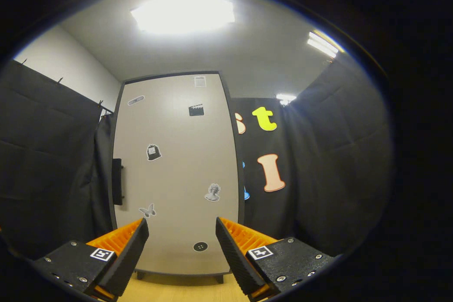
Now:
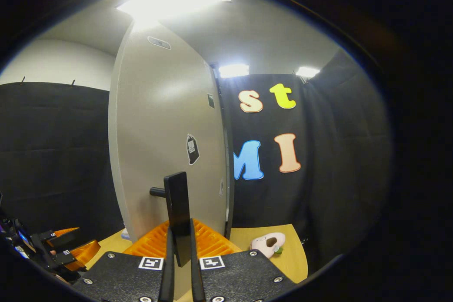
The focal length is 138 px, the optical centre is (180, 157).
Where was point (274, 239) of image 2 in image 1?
hidden
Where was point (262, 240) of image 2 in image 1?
hidden
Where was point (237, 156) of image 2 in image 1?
hidden
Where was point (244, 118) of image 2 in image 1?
hidden
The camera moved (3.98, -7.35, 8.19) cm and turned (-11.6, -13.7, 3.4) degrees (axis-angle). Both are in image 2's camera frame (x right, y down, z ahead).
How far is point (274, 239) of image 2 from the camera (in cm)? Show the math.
In image 1: hidden, so can't triangulate
Estimated depth ~ 43.5 cm
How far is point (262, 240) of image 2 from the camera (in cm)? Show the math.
In image 1: hidden, so can't triangulate
Estimated depth ~ 46.4 cm
